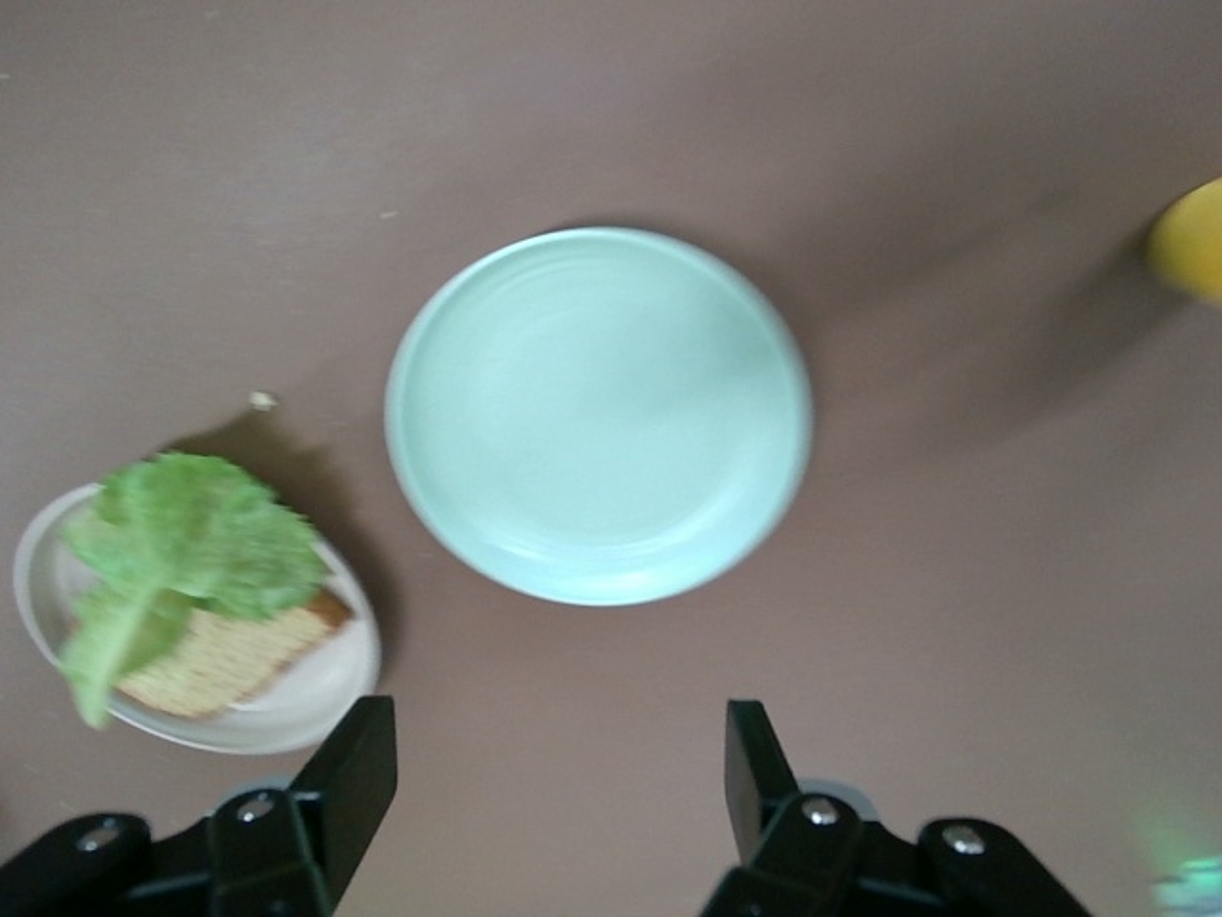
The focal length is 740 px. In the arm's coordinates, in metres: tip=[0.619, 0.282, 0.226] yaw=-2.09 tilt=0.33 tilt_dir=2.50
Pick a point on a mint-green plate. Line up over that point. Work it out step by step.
Mint-green plate: pixel (600, 415)
Spot straight below the gripper: (607, 387)
Error right in the image: about -0.004 m
Error up in the image: about -0.015 m
Image right, in the arm's axes = (cos(yaw), sin(yaw)) = (cos(-2.09), sin(-2.09)) = (-0.496, -0.868)
Image up, in the arm's axes = (-sin(yaw), cos(yaw)) = (0.868, -0.496)
Move = error right * image right + error up * image up = -0.004 * (-0.496, -0.868) + (-0.015) * (0.868, -0.496) = (-0.011, 0.011) m
Goal = tip + move = (0.619, 0.282) + (-0.011, 0.011) = (0.608, 0.293) m
Distance to move = sqrt((-0.011)^2 + 0.011^2) = 0.016 m
Lined up already (within 0.02 m)? 0.016 < 0.02, so yes
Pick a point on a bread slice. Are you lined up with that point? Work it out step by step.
Bread slice: pixel (226, 660)
Spot straight below the gripper: (607, 387)
Error right in the image: about -0.228 m
Error up in the image: about -0.167 m
Image right, in the arm's axes = (cos(yaw), sin(yaw)) = (cos(-2.09), sin(-2.09)) = (-0.496, -0.868)
Image up, in the arm's axes = (-sin(yaw), cos(yaw)) = (0.868, -0.496)
Move = error right * image right + error up * image up = -0.228 * (-0.496, -0.868) + (-0.167) * (0.868, -0.496) = (-0.032, 0.281) m
Goal = tip + move = (0.619, 0.282) + (-0.032, 0.281) = (0.587, 0.563) m
Distance to move = sqrt((-0.032)^2 + 0.281^2) = 0.283 m
Lined up (within 0.02 m)? 0.283 >= 0.02, so no
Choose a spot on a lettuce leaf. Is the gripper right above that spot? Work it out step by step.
Lettuce leaf: pixel (180, 533)
Spot straight below the gripper: (607, 387)
Error right in the image: about -0.211 m
Error up in the image: about -0.063 m
Image right, in the arm's axes = (cos(yaw), sin(yaw)) = (cos(-2.09), sin(-2.09)) = (-0.496, -0.868)
Image up, in the arm's axes = (-sin(yaw), cos(yaw)) = (0.868, -0.496)
Move = error right * image right + error up * image up = -0.211 * (-0.496, -0.868) + (-0.063) * (0.868, -0.496) = (0.050, 0.214) m
Goal = tip + move = (0.619, 0.282) + (0.050, 0.214) = (0.669, 0.496) m
Distance to move = sqrt(0.050^2 + 0.214^2) = 0.220 m
Lined up (within 0.02 m)? 0.220 >= 0.02, so no
